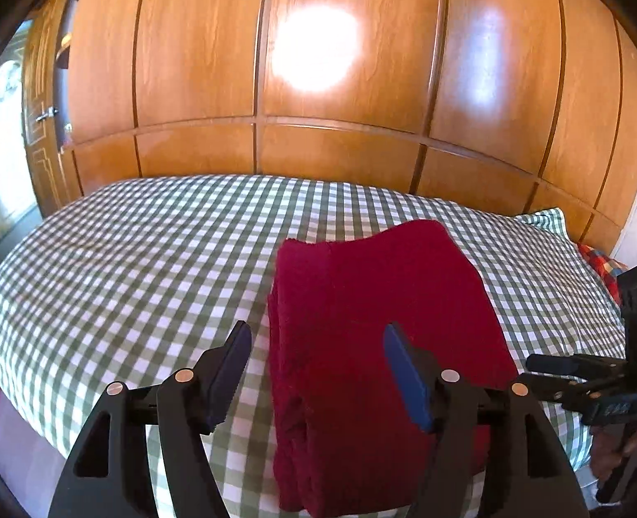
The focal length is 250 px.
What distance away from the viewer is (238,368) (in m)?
0.09

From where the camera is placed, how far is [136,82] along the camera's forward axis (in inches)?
16.43

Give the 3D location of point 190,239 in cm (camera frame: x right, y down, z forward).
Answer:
(-19.2, -3.0, 34.9)

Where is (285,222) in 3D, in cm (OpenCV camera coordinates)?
(-5.2, -5.7, 40.0)

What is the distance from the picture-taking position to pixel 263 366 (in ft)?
0.68

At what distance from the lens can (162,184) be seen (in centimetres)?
50.5

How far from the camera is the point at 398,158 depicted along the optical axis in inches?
21.61

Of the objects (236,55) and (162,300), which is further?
(236,55)

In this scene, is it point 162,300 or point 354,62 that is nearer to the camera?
point 162,300

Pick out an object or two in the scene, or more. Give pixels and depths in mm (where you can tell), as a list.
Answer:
- plaid red-and-blue fabric [600,264]
- dark red garment [377,338]
- bed [125,276]: 278 mm

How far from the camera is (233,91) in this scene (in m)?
0.48

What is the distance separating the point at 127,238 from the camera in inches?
13.59

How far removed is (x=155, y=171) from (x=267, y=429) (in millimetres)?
726

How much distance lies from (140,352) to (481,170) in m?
0.75

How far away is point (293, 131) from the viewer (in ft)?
1.77

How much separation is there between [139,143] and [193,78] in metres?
0.25

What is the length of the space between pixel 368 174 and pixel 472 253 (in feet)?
1.03

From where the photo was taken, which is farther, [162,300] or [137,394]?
[162,300]
